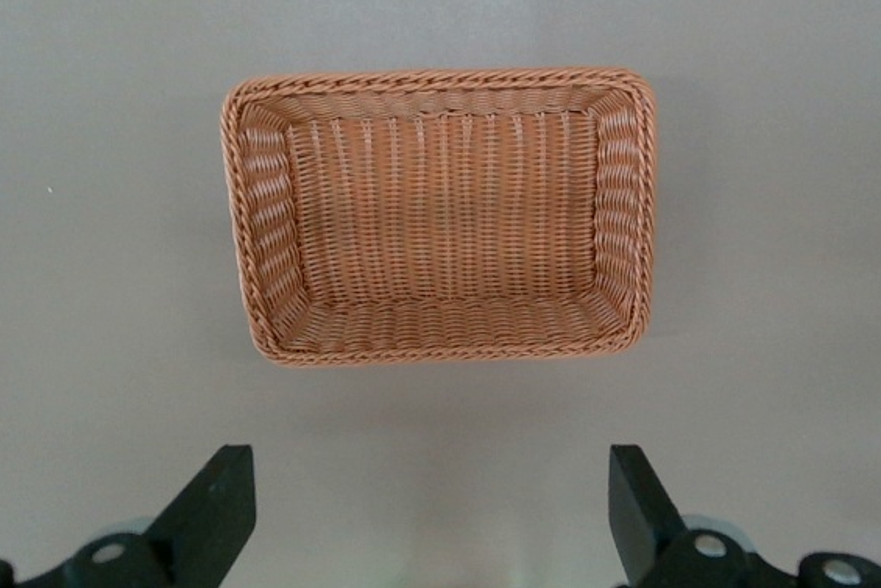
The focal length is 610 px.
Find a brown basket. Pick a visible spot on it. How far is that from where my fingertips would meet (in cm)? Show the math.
Where the fingertips would meet: pixel (433, 458), depth ≈ 16.4 cm
Brown basket: pixel (429, 216), depth ≈ 54.9 cm
Ahead = object depth - fingertip depth = 54.9 - 16.4 = 38.5 cm
Right of the fingertips ≈ -2.7 cm
Down from the fingertips ≈ -7.5 cm
Straight-line distance = √(ahead² + right² + down²) = √(38.5² + (-2.7)² + (-7.5)²) = 39.3 cm
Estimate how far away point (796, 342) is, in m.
0.600
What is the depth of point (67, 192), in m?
0.536
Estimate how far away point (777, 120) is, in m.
0.547
